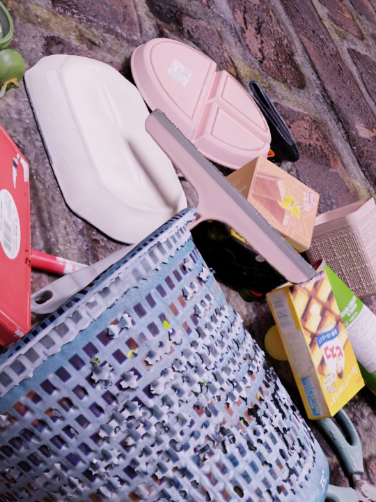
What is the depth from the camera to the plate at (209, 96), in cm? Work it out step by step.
Edges: (139, 45), (266, 156)
Actual size across the view ≈ 22.7 cm
Size in the image = sqrt((266 - 139)^2 + (156 - 45)^2) = 169 px
Focal length ≈ 640 px
Distance = focal length * actual size / size in the image = 640 * 22.7 / 169 = 86.0 cm
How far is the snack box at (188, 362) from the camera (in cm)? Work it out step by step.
Edges: (116, 384), (263, 357)
Actual size across the view ≈ 12.8 cm
Size in the image = sqrt((263 - 116)^2 + (384 - 357)^2) = 149 px
Distance = focal length * actual size / size in the image = 640 * 12.8 / 149 = 55.0 cm
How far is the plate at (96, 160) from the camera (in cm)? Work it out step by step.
Edges: (57, 54), (140, 240)
Actual size across the view ≈ 22.8 cm
Size in the image = sqrt((140 - 57)^2 + (240 - 54)^2) = 204 px
Distance = focal length * actual size / size in the image = 640 * 22.8 / 204 = 71.5 cm
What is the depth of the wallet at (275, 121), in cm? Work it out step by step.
Edges: (255, 80), (278, 162)
Actual size across the view ≈ 12.9 cm
Size in the image = sqrt((278 - 255)^2 + (162 - 80)^2) = 85 px
Distance = focal length * actual size / size in the image = 640 * 12.9 / 85 = 97.1 cm
